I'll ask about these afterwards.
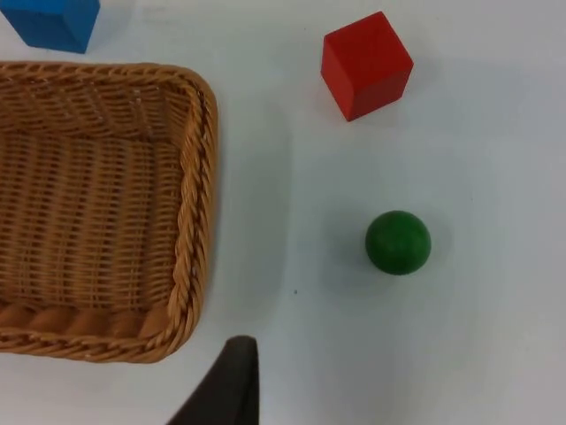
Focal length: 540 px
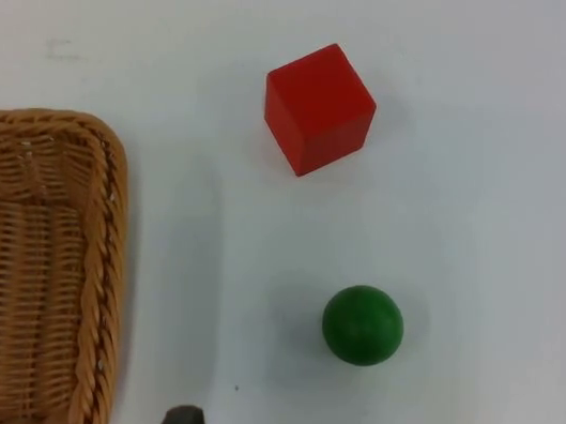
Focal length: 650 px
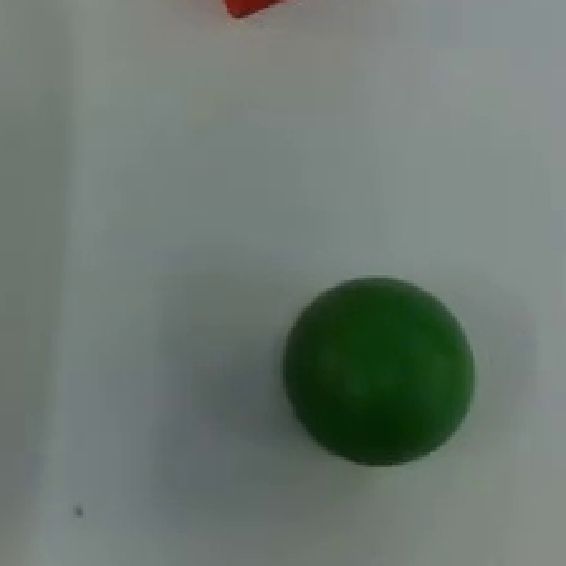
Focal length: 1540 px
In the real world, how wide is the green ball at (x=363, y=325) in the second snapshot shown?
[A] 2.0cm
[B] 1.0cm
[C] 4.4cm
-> C
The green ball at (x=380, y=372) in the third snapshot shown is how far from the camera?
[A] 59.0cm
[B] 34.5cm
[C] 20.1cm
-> B
